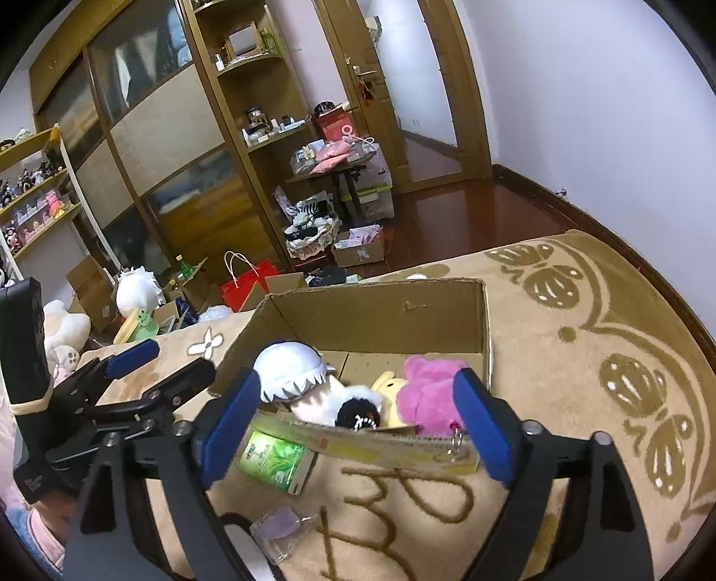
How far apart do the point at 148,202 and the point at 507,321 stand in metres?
1.74

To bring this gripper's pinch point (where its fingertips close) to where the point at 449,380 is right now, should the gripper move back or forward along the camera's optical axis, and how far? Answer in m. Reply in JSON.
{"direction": "forward", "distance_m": 0.048}

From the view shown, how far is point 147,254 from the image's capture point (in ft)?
4.76

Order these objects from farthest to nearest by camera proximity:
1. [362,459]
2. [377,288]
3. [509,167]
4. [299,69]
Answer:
1. [509,167]
2. [299,69]
3. [377,288]
4. [362,459]

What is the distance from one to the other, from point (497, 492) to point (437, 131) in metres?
2.05

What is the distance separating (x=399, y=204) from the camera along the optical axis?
179.5 centimetres

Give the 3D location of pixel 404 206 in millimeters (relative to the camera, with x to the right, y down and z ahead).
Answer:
(316, -598, 1747)

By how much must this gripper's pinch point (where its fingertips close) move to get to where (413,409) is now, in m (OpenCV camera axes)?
(0.038, 0.041, 0.047)

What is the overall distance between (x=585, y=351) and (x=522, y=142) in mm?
1673

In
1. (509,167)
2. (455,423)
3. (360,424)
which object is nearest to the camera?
(455,423)

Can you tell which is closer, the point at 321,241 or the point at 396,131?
the point at 321,241

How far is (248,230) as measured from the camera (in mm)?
1401

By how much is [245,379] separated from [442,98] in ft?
6.80

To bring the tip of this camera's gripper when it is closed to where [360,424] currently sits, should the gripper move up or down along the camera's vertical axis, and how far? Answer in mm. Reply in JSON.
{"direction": "down", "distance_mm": 61}

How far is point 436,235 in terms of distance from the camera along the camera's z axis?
1.39 metres

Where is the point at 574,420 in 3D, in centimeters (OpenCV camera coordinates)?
(21.2, 12.1, 18.6)

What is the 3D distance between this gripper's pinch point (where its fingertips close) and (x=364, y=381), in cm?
19.7

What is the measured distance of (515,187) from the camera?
1.59 meters

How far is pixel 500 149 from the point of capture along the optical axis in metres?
1.60

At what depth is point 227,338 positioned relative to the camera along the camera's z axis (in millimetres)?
467

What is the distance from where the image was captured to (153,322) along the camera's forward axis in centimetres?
85.1

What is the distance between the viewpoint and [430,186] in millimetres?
1894

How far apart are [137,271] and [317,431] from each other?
117.7 centimetres

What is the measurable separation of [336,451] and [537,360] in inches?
9.07

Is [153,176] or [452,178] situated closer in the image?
[153,176]

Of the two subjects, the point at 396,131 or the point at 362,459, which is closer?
the point at 362,459

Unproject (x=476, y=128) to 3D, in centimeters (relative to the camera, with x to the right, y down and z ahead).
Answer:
(85.3, -120.0, 156.7)
